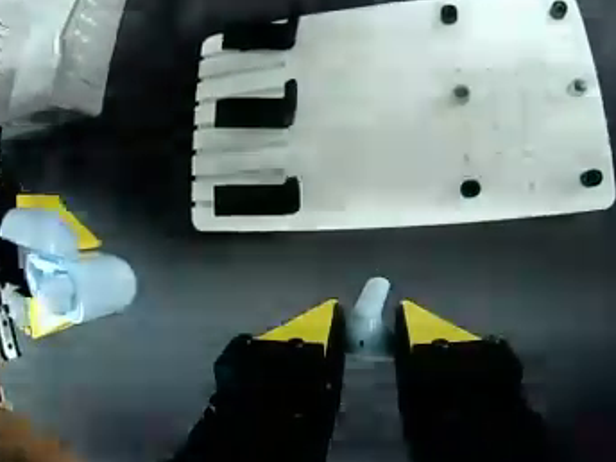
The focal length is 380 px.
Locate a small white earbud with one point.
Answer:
(369,296)

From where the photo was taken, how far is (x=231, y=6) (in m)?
0.28

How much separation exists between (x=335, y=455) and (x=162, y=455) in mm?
192

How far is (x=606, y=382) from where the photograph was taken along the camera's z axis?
189 millimetres

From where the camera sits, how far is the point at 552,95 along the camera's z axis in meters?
0.19

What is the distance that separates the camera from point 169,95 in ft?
1.00

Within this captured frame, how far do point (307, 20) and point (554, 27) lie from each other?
0.18 meters

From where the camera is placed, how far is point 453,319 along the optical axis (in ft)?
0.74

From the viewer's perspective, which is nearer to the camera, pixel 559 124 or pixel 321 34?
pixel 559 124

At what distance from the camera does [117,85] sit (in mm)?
332

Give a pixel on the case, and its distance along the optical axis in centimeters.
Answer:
[72,283], 11.5 centimeters

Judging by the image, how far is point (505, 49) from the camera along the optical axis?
20.3cm

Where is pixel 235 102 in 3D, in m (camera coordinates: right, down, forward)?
(-0.051, -0.084, 0.245)

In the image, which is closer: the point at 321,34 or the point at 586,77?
the point at 586,77

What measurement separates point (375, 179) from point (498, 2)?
155 mm

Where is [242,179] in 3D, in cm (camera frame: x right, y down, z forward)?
(-4.7, -3.5, 26.8)

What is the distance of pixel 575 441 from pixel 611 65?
27.8 cm

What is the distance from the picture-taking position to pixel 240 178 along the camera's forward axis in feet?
0.88

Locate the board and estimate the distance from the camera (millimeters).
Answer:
(403, 111), 228 millimeters
